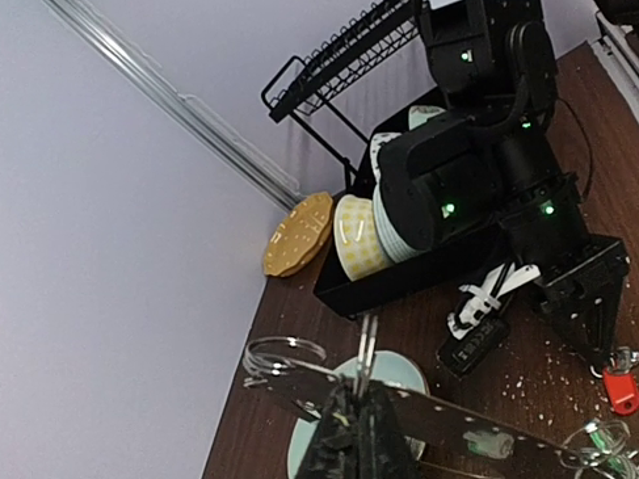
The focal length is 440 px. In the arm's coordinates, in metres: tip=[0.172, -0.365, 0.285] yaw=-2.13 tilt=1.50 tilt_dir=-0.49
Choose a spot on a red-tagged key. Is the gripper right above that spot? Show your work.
Red-tagged key: at (621, 386)
Going straight down, the gripper lands: below the picture
Error right in the picture ≈ 0.023 m
Error up in the picture ≈ 0.101 m
Picture right, in the arm's axes = (cos(yaw), sin(yaw)) = (cos(-2.13), sin(-2.13)) = (-0.531, -0.848)
Picture up, in the arm's axes = (-sin(yaw), cos(yaw)) = (0.848, -0.531)
Move = error right × picture right + error up × picture up = 0.023 × (-0.531, -0.848) + 0.101 × (0.848, -0.531) = (0.073, -0.073) m
Goal = tip + move = (0.172, -0.365) + (0.073, -0.073) = (0.245, -0.438) m
Length of the move = √(0.073² + (-0.073)²) = 0.103 m
Lined up (within 0.02 m)? 0.103 ≥ 0.02, so no
